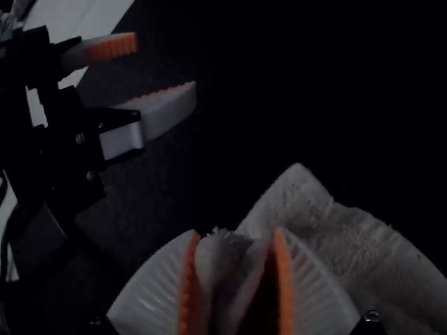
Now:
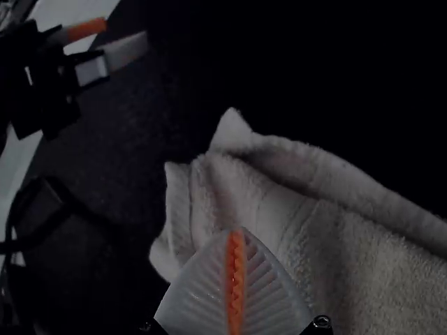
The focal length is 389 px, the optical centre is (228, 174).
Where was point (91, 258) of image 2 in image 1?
[96, 300]
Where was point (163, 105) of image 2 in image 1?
[184, 142]
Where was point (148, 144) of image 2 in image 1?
[166, 186]
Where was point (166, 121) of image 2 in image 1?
[188, 162]
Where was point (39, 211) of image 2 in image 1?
[38, 234]
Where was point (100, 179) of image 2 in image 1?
[109, 215]
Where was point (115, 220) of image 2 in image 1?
[125, 264]
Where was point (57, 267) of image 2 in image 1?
[58, 300]
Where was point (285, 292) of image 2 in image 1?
on the gripper
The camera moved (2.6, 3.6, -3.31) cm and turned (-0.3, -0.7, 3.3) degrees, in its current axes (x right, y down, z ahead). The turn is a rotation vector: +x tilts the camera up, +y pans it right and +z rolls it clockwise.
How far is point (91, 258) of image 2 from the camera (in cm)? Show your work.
Same point in image 1: (96, 300)
Lens distortion: too large to triangulate
Depth by eye ≈ 34.7 cm
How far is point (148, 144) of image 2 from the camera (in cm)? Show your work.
Same point in image 1: (166, 186)
Lens distortion: small
Corrected for the turn = (166, 186) rotated by (0.3, 0.7, -3.3) degrees = (172, 187)
Shift in y = 187 − 144 = 43 px
Pixels from centre = 187 − 174 = 13 px
Depth = (focal length × move down − pixels from centre × move ahead) / shift = (389 × 3.6 − 13 × (-3.31)) / 43 = (1400.4 − (-43.03)) / 43 = 1443.43 / 43 = 33.6 cm
